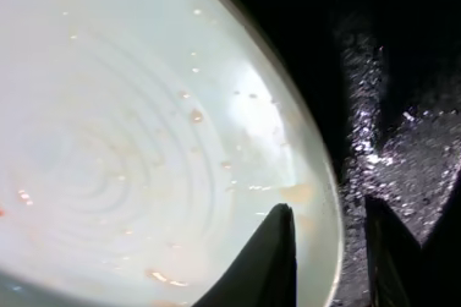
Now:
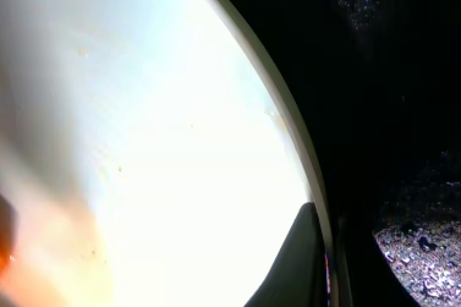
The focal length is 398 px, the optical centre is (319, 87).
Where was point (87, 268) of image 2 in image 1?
out of view
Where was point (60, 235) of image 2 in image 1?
out of view
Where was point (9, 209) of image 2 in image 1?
out of view
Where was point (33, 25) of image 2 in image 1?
out of view
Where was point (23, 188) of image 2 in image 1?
out of view
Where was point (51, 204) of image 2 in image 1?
out of view
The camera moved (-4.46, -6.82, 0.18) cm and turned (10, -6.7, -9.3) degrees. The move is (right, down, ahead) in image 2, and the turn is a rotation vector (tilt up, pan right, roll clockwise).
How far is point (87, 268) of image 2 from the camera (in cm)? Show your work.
In image 1: out of view, so can't triangulate
Depth ≈ 13.7 cm
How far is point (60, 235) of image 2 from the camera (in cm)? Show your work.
In image 1: out of view, so can't triangulate
Depth ≈ 13.8 cm
